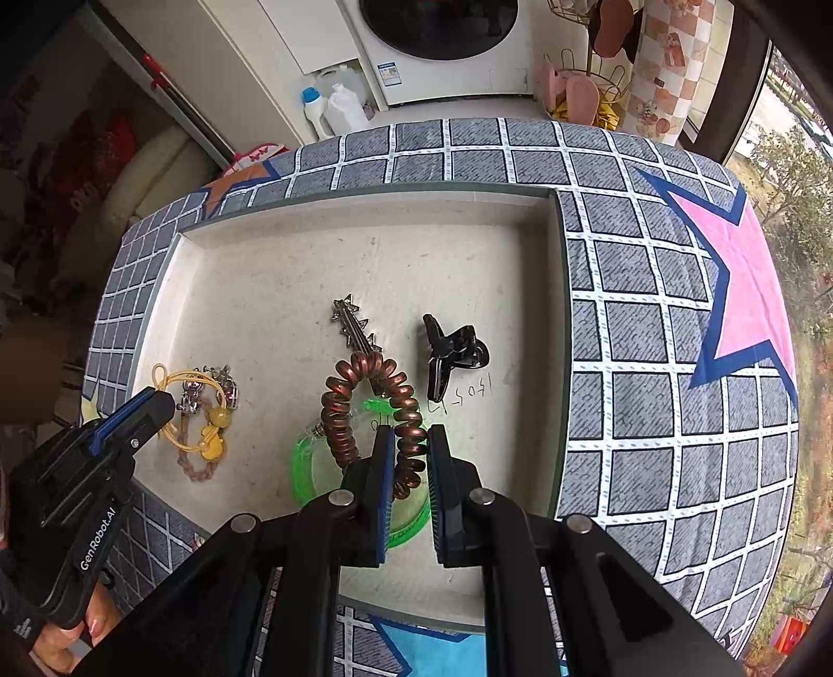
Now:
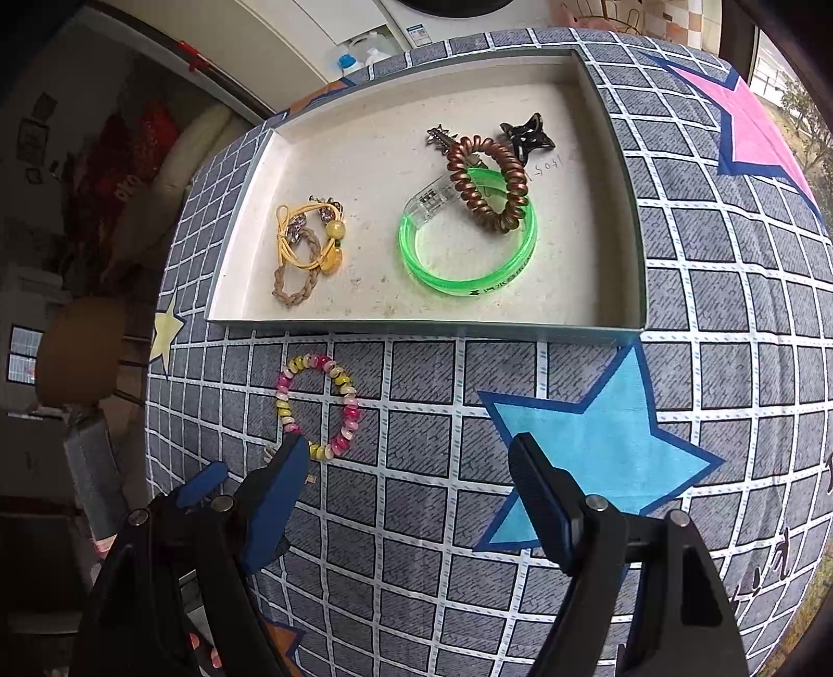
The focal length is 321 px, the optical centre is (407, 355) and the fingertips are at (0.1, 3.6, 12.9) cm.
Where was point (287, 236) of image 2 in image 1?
[182, 404]
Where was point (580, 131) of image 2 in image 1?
[528, 328]
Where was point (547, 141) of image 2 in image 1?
[477, 361]
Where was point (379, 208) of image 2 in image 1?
[274, 402]
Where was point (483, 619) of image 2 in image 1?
out of view
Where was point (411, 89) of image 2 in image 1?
[329, 216]
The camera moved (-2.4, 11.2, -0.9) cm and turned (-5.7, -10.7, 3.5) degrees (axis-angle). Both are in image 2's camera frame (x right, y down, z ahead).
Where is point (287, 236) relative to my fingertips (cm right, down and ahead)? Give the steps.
In image 1: (182, 404)
Lens distortion: too large to triangulate
Depth ≈ 21.9 cm
Right of the camera ≈ -9.1 cm
Down from the camera ≈ -9.0 cm
Offset = (right, down, depth) - fingertips = (-9.1, -9.0, 21.9) - (0.1, 3.6, 12.9) = (-9.2, -12.6, 9.0) cm
Between the fingers? no
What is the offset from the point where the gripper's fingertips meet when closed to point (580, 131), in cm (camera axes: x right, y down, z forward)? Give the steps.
In image 1: (528, 328)
Lens distortion: too large to triangulate
Depth ≈ 14.6 cm
Right of the camera ≈ 11.1 cm
Down from the camera ≈ -14.4 cm
Offset = (right, down, depth) - fingertips = (11.1, -14.4, 14.6) - (0.1, 3.6, 12.9) = (11.0, -18.0, 1.7) cm
Between the fingers? no
